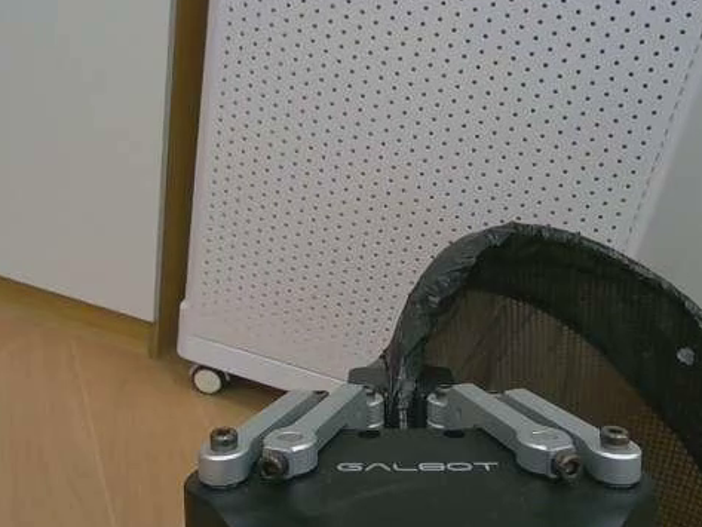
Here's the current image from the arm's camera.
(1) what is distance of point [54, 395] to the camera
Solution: about 0.82 m
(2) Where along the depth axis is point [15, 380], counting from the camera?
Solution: about 0.84 m
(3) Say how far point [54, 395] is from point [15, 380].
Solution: about 0.06 m
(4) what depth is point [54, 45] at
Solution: about 0.79 m
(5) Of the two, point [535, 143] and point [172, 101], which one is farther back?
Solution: point [172, 101]
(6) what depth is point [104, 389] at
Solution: about 0.85 m
